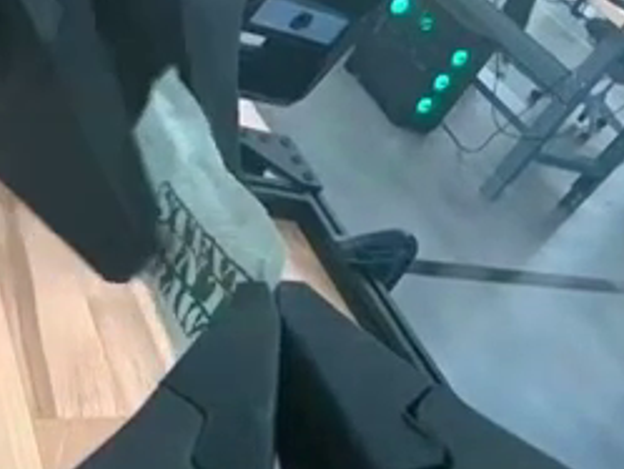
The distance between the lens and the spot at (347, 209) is 2.84 m.
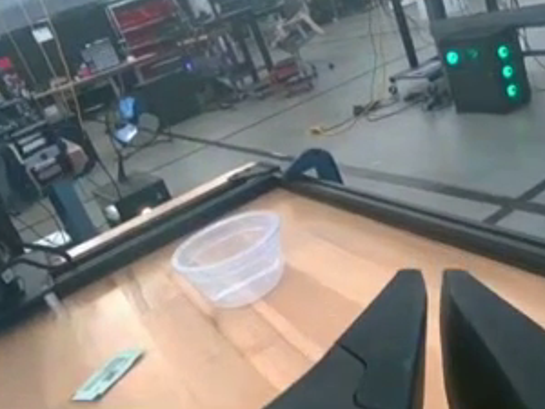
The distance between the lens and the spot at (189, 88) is 4.80 m.
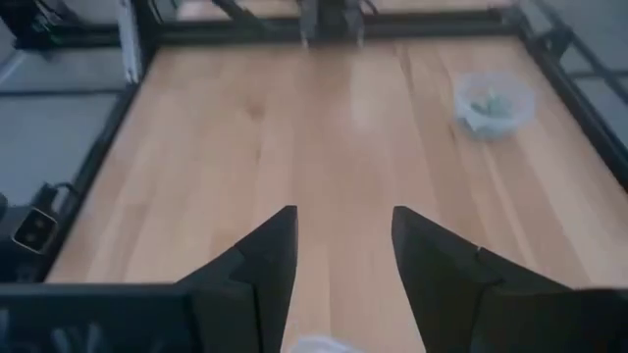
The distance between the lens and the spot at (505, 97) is 0.47 m.
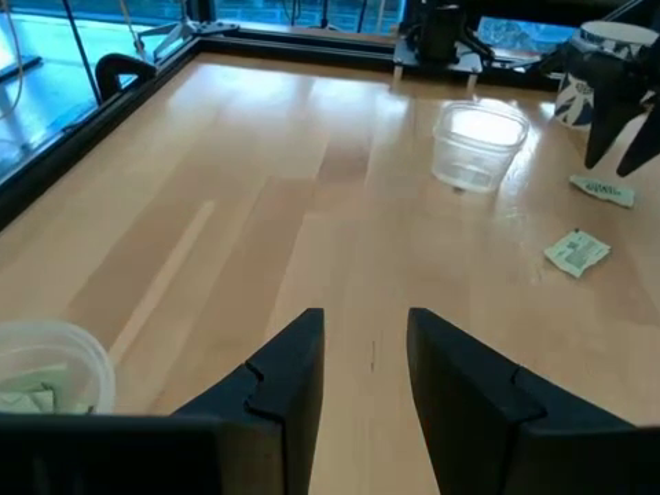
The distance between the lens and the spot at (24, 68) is 2.70 m.
